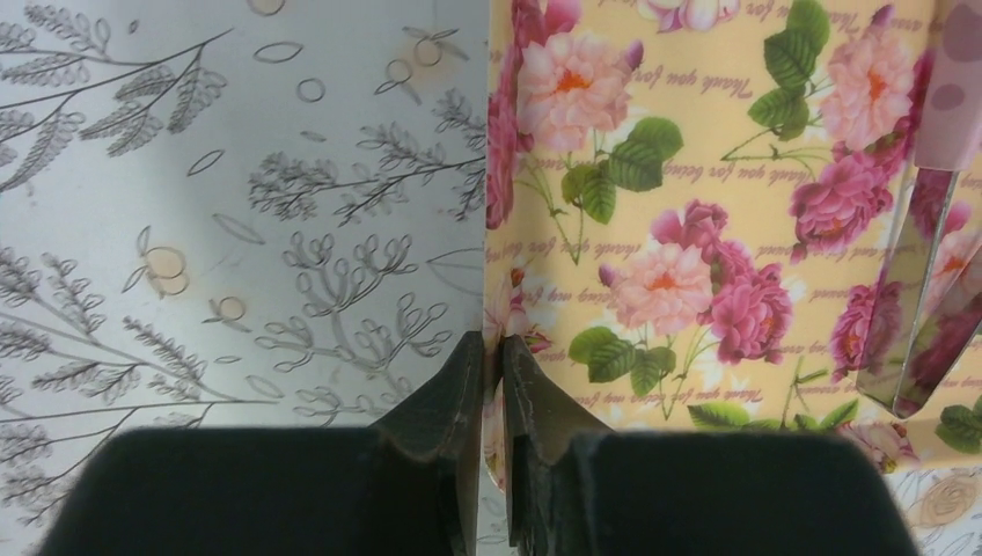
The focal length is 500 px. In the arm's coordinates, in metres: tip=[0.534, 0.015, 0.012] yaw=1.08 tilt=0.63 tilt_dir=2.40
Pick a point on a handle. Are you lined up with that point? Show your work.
Handle: pixel (950, 138)
Spot straight below the gripper: (492, 344)
Gap right in the image ~ 0.127 m
Gap up in the image ~ 0.059 m
Image right, in the arm's axes = (cos(yaw), sin(yaw)) = (cos(1.08), sin(1.08)) = (0.471, 0.882)
Image up, in the arm's axes = (-sin(yaw), cos(yaw)) = (-0.882, 0.471)
Move = gap right * image right + gap up * image up = 0.127 * (0.471, 0.882) + 0.059 * (-0.882, 0.471) = (0.008, 0.140) m
Target = tip + move = (0.534, 0.015) + (0.008, 0.140) = (0.542, 0.155) m
Distance to move = sqrt(0.008**2 + 0.140**2) = 0.140 m
Lined up (within 0.02 m)? 0.140 >= 0.02, so no
